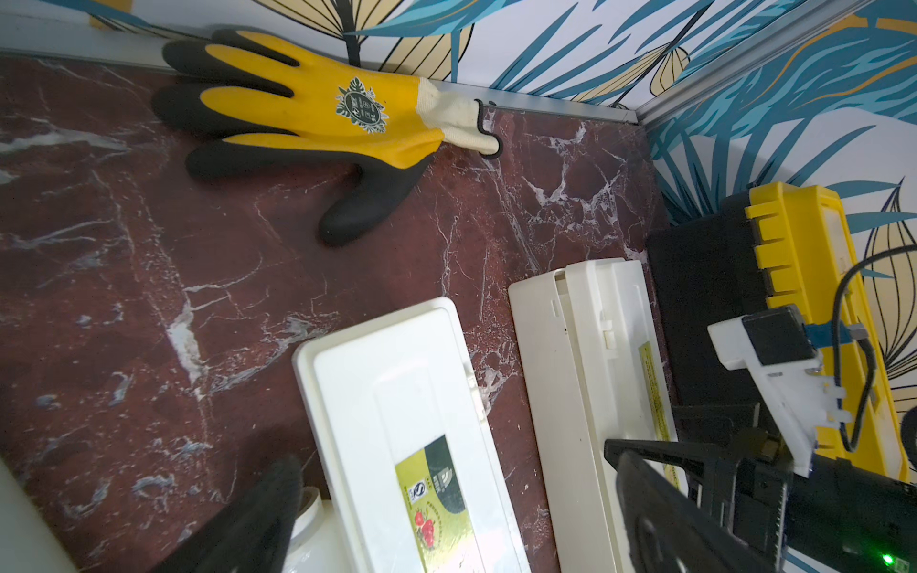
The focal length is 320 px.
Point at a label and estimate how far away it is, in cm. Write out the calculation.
Position in the image: (431, 492)
Edges: (410, 520), (465, 503)
Span in the image = sqrt((465 - 410)**2 + (520 - 503)**2) = 58 px
True span ~ 3.0 cm
Distance = focal length * true span / span in the image = 320 * 3.0 / 58 = 16.6 cm
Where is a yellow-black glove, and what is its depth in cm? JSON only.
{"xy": [291, 108], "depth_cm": 21.9}
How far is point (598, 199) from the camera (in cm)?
44.0
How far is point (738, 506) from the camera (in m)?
0.191
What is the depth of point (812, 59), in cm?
42.7
